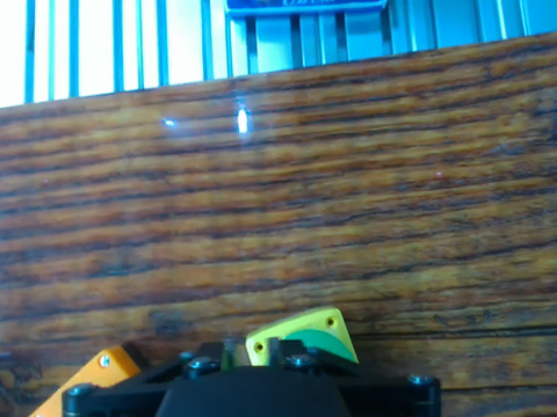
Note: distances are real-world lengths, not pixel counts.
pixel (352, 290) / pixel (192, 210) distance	15 cm
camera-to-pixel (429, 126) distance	45 cm
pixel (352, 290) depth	43 cm
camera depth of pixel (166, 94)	45 cm
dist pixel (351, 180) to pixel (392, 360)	15 cm
